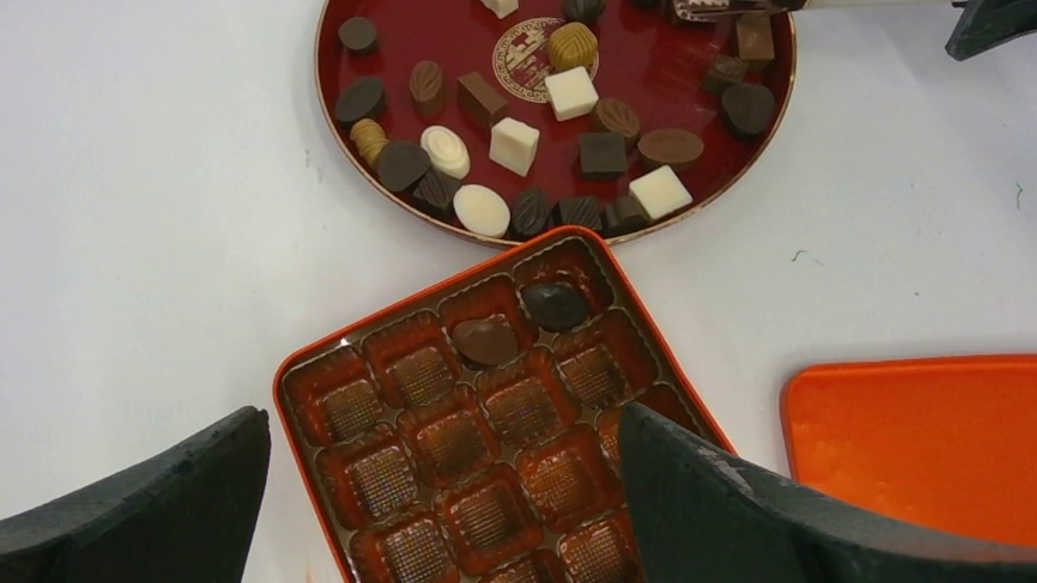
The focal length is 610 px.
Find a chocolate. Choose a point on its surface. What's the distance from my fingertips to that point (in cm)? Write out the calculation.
Where the fingertips would meet: at (441, 417), depth ≈ 14.9 cm
Chocolate: at (362, 97), depth ≈ 39.0 cm
Ahead = object depth - fingertip depth = 39.0 - 14.9 = 24.1 cm
Right of the fingertips ≈ -5.3 cm
Down from the fingertips ≈ -17.5 cm
Straight-line distance = sqrt(ahead^2 + right^2 + down^2) = sqrt(24.1^2 + (-5.3)^2 + (-17.5)^2) = 30.3 cm
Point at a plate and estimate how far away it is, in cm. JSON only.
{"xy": [653, 52], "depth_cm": 39.9}
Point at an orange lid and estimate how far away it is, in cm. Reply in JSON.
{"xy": [910, 433], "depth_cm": 31.8}
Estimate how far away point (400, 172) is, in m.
0.368
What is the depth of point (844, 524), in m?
0.075
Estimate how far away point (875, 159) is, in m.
0.369
